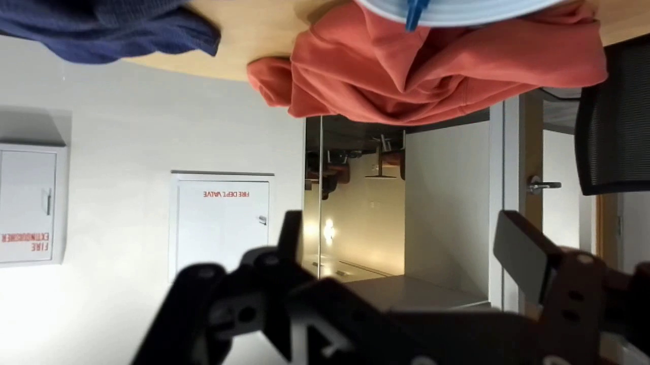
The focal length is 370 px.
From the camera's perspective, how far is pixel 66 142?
2358 mm

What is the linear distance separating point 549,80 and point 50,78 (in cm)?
281.6

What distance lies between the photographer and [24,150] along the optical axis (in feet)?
7.25

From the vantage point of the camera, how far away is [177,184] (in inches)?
105.70

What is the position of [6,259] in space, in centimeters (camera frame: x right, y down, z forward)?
(-184.3, 43.8, 214.8)

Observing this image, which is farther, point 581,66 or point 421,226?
point 421,226

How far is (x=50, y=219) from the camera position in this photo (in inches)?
89.05

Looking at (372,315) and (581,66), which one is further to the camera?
(581,66)

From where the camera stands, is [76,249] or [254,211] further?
[254,211]

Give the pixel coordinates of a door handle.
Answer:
[544, 184]

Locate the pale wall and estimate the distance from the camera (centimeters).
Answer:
(122, 121), 252.5 centimeters

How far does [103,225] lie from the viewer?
2438 millimetres

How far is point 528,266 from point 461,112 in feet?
1.50

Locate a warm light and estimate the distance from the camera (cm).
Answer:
[329, 230], 512.3 cm

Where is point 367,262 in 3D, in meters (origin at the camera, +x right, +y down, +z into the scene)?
(0.542, 1.092, 5.138)

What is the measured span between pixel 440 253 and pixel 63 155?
3.88 meters

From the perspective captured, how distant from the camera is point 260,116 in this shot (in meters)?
3.04

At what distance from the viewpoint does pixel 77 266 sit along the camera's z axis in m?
2.36

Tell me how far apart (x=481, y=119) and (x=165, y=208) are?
3.44 m

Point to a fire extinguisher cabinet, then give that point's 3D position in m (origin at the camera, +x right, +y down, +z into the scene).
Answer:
[28, 192], at (-1.772, 0.055, 2.210)

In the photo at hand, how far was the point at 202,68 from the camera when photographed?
0.66 metres
